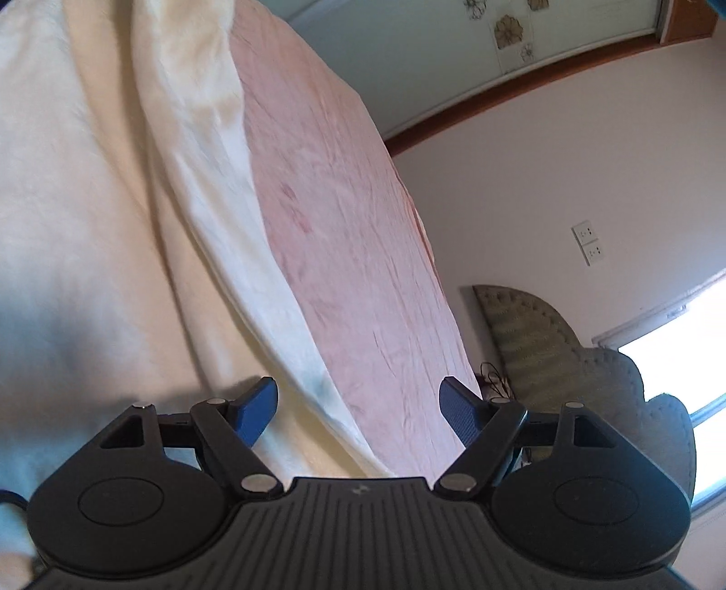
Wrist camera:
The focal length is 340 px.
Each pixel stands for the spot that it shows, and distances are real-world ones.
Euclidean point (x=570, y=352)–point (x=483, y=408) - 132.7 cm
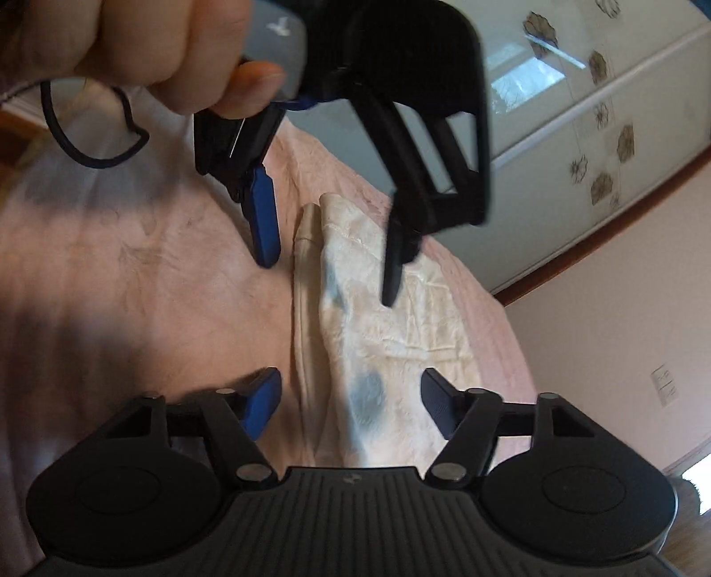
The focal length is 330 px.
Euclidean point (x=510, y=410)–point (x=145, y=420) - 10.3 cm
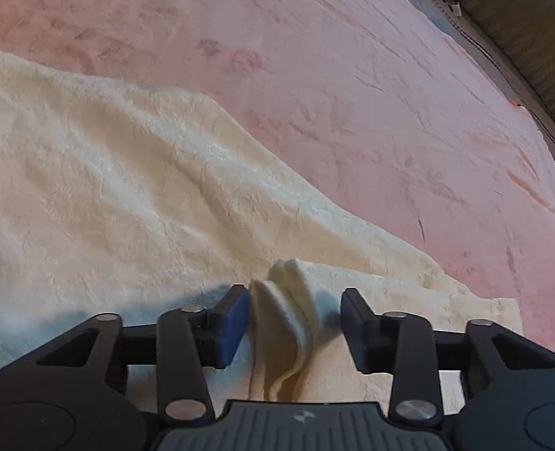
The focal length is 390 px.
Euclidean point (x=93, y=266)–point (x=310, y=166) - 14.8 cm
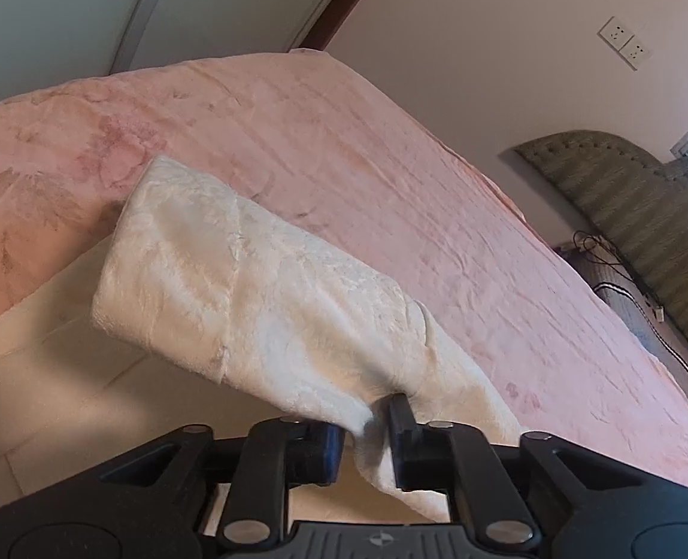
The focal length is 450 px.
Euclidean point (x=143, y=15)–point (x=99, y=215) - 66.8 cm
